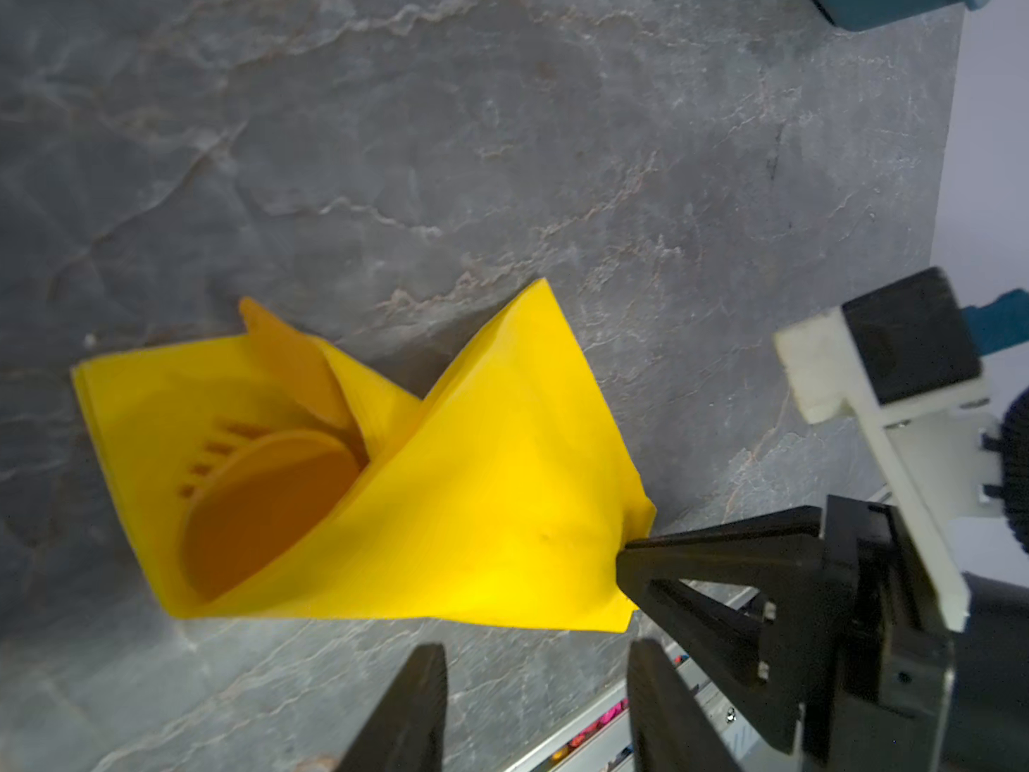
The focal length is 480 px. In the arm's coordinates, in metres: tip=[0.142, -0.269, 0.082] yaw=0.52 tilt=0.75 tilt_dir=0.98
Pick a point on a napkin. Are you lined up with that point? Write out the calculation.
Napkin: at (472, 511)
Going straight down, the gripper lands at: (411, 577)
Gap right in the image ≈ 0.022 m
Gap up in the image ≈ 0.010 m
Image right, in the arm's axes = (cos(yaw), sin(yaw)) = (cos(0.52), sin(0.52)) = (0.868, 0.497)
Image up, in the arm's axes = (-sin(yaw), cos(yaw)) = (-0.497, 0.868)
Move = gap right × image right + gap up × image up = 0.022 × (0.868, 0.497) + 0.010 × (-0.497, 0.868) = (0.014, 0.020) m
Goal = tip + move = (0.142, -0.269) + (0.014, 0.020) = (0.156, -0.249) m
Distance to move = √(0.014² + 0.020²) = 0.024 m
Lined up (within 0.02 m)? 0.024 ≥ 0.02, so no
